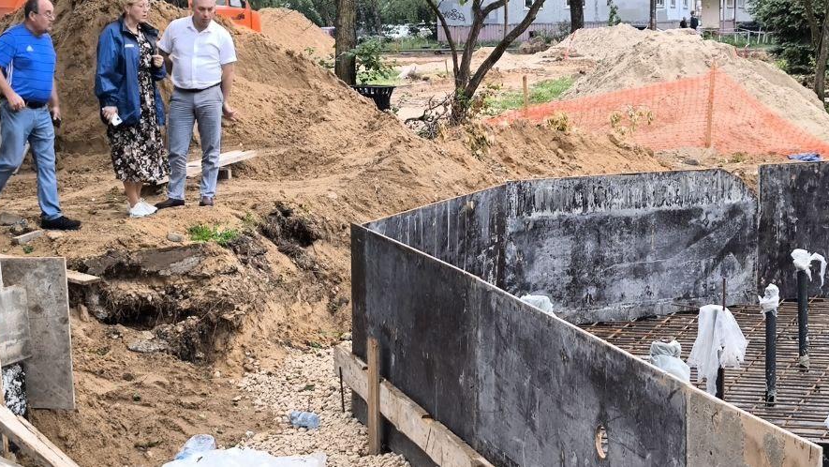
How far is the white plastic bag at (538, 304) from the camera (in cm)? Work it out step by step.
Edge pixels: (519, 297), (553, 313)
Actual size ~ 19.2 cm
Apparent size = sqrt((553 - 519)**2 + (313 - 297)**2) = 38 px
Focal length ~ 1090 px
Depth = focal length * actual size / apparent size = 1090 * 19.2 / 38 = 550.7 cm
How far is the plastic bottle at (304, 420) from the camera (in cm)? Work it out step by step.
Edge pixels: (288, 418), (320, 421)
Actual size ~ 18.2 cm
Apparent size = sqrt((320 - 288)**2 + (421 - 418)**2) = 32 px
Depth = focal length * actual size / apparent size = 1090 * 18.2 / 32 = 619.9 cm
